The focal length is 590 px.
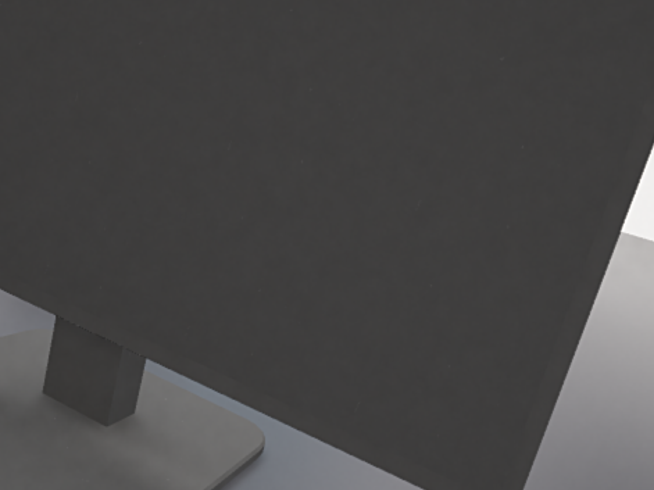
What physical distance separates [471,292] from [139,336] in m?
0.20

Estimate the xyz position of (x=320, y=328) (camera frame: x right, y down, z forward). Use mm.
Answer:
(-3, 42, 302)

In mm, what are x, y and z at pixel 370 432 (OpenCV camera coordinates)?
(22, 94, 295)

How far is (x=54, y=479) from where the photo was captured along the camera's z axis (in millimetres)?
322

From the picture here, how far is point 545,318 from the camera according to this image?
0.842ft

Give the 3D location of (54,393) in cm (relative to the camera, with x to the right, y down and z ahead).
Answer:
(-17.6, 9.7, 39.4)

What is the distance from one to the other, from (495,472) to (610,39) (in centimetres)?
19.7

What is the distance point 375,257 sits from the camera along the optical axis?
0.940ft

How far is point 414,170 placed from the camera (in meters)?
0.28

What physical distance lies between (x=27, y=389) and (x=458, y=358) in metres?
0.29

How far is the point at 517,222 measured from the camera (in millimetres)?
258

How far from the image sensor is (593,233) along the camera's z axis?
24.6cm

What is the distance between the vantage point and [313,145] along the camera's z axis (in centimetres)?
29.5

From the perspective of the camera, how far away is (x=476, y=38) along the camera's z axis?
25.9cm

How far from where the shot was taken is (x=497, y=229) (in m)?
0.26
